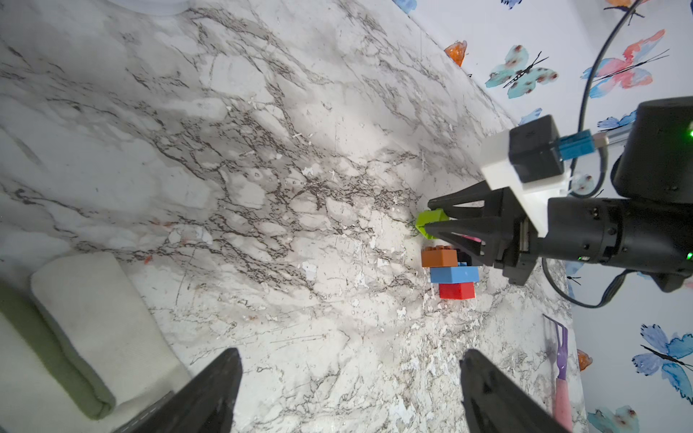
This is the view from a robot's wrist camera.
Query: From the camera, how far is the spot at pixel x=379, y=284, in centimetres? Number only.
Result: 27.0
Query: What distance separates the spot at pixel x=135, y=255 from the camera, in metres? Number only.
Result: 0.159
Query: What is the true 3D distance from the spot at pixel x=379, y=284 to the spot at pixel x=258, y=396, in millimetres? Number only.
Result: 146
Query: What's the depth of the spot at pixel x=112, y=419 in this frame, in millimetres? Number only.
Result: 134
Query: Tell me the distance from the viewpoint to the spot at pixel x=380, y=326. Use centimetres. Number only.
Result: 26.1
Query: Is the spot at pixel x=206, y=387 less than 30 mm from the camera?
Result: no
